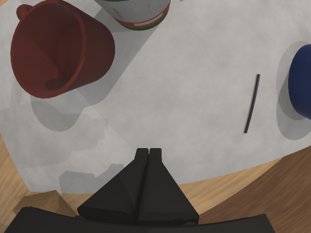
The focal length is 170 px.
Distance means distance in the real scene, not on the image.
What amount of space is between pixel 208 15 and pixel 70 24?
0.491 feet

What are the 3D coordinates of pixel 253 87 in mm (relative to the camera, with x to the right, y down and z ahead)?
(116, -34, 178)

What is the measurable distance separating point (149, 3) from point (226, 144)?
0.18 m

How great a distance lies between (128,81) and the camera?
0.589ft

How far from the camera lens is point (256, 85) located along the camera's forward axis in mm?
174

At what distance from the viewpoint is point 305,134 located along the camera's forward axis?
19.8 cm

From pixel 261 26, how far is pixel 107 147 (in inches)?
9.43

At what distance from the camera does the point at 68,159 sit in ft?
0.70

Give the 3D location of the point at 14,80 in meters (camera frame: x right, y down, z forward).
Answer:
(-0.197, -0.049, 0.179)

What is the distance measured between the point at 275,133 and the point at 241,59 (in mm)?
117

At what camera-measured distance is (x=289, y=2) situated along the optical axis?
0.14 metres

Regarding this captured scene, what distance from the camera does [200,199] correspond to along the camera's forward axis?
0.23 metres

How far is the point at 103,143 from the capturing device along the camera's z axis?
20.4cm

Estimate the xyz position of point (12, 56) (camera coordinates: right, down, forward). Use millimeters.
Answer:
(-115, -47, 97)

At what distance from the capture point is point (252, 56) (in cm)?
16.7

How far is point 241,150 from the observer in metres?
0.20
